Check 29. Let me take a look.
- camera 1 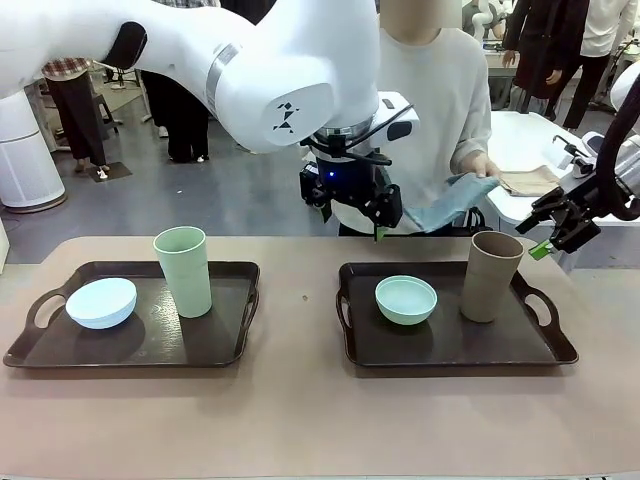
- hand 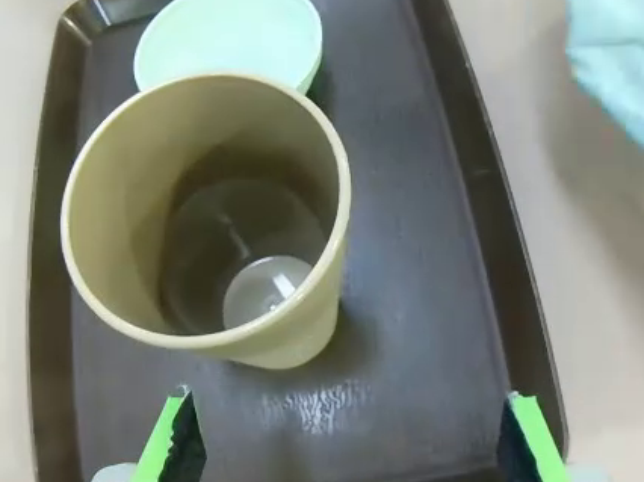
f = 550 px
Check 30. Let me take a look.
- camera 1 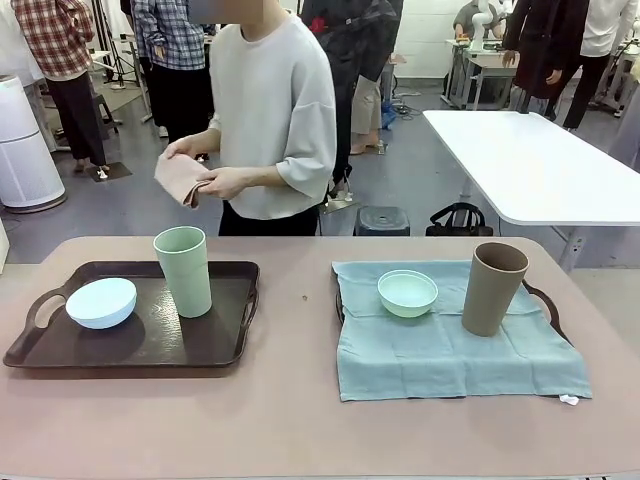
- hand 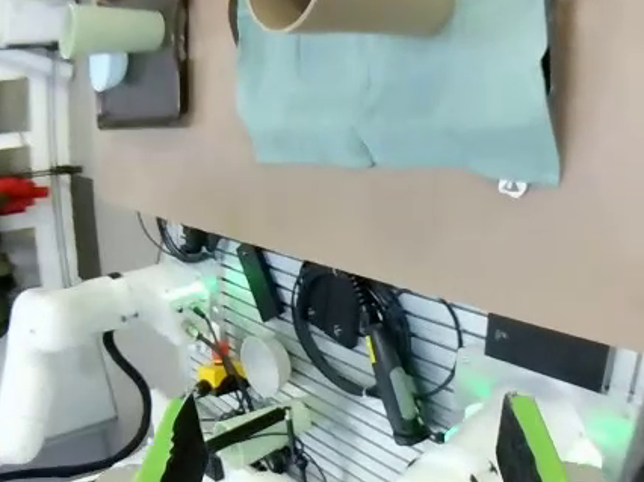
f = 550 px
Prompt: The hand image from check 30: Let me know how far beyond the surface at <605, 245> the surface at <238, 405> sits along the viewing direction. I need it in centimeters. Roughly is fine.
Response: 71 cm.

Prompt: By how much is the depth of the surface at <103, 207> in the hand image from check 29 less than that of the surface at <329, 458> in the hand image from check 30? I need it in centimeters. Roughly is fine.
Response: 75 cm.

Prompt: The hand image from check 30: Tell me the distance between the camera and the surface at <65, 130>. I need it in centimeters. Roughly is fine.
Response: 379 cm.

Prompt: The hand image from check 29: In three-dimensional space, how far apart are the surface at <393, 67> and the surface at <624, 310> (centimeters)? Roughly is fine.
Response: 21 cm.

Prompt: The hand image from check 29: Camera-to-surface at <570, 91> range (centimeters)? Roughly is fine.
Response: 34 cm.

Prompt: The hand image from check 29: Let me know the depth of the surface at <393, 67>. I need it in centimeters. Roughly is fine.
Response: 35 cm.

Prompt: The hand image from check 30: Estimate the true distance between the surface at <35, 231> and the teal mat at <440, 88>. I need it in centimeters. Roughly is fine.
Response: 409 cm.

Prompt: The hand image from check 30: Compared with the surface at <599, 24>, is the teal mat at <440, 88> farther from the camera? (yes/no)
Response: Yes.

